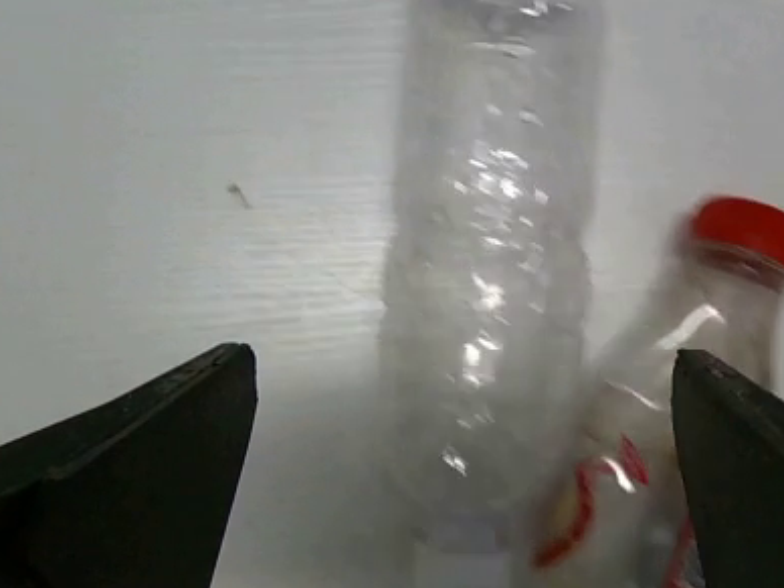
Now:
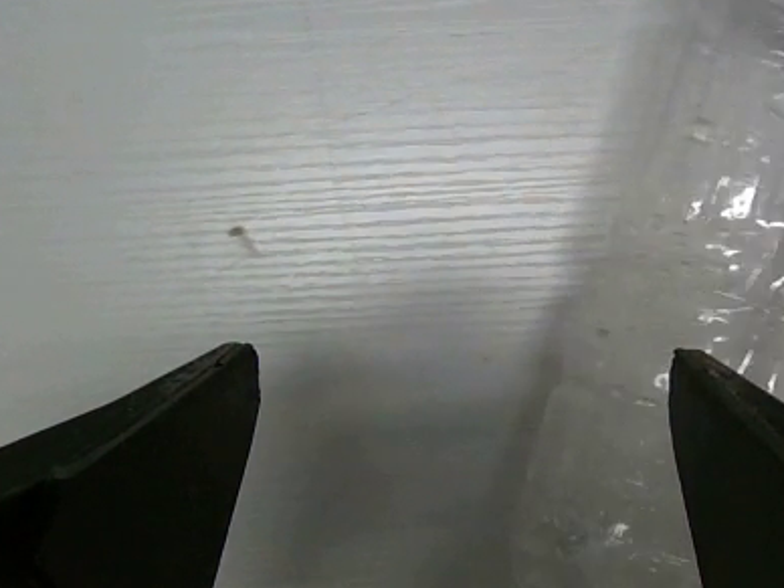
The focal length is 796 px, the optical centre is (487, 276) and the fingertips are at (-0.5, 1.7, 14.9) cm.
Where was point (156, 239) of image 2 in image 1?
[172, 195]
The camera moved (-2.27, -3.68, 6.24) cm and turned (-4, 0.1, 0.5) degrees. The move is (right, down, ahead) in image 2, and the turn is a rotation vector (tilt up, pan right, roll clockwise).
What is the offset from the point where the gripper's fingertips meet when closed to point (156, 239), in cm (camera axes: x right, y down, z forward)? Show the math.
Same point in image 1: (172, 195)
Lens distortion: small
With the camera's turn undone = (172, 195) rotated by (4, -0.1, -0.5) degrees = (166, 141)
Disparity in y = 141 - 239 = -98 px
Pixels from centre = 141 - 276 = -135 px
Depth = (focal length * move down - pixels from centre * move ahead) / disparity = (796 * (-3.68) - (-135) * 6.24) / (-98) = (-2929.28 - (-842.4)) / (-98) = -2086.88 / (-98) = 21.3 cm
Right of the camera = (x - centre x) * depth / focal length = (156 - 487) * 21.3 / 796 = -8.9 cm
Down from the camera = (y - centre y) * depth / focal length = (239 - 276) * 21.3 / 796 = -1.0 cm
Offset = (right, down, depth) - fingertips = (-8.9, -1.0, 21.3) - (-0.5, 1.7, 14.9) = (-8.4, -2.7, 6.4) cm
Would the fingertips close on that exact spot? no
